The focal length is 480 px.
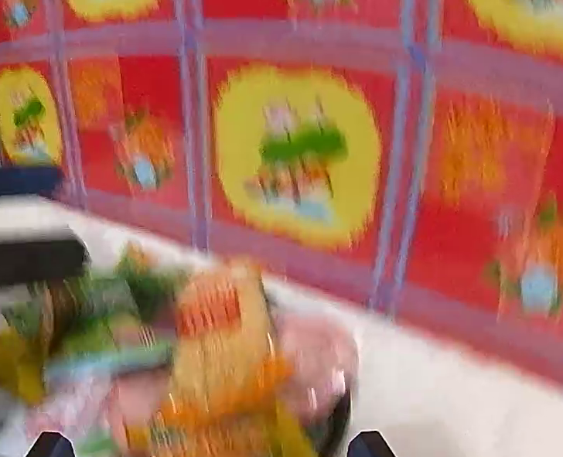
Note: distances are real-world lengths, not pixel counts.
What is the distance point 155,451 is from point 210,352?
4.1cm

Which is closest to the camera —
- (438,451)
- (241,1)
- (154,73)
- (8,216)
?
(438,451)

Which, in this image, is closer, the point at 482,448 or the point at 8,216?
the point at 482,448

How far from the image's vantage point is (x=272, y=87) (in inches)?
11.27

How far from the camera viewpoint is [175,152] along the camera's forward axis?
346mm

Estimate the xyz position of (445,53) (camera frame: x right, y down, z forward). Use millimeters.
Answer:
(86, -93, 226)

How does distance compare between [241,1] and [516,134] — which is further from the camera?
[241,1]

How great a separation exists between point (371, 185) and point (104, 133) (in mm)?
228

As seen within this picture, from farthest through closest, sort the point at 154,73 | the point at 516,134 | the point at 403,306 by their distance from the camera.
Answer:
the point at 154,73 > the point at 403,306 > the point at 516,134

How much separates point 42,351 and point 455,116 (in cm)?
23.2

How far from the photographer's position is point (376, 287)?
0.303 meters

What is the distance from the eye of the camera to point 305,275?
1.079 ft

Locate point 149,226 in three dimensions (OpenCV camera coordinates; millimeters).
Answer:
(-111, -3, 392)

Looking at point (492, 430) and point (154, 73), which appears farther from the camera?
point (154, 73)

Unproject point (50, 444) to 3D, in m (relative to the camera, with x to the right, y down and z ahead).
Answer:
(-0.052, 0.048, 0.091)

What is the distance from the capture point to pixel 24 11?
36.2 cm

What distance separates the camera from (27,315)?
197mm

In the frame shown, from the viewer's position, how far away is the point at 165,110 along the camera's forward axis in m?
0.334

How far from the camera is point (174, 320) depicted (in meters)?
0.189

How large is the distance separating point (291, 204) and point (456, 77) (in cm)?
13.7

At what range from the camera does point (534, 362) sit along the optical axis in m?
0.259

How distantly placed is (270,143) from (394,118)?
85mm

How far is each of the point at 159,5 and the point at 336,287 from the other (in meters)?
0.229
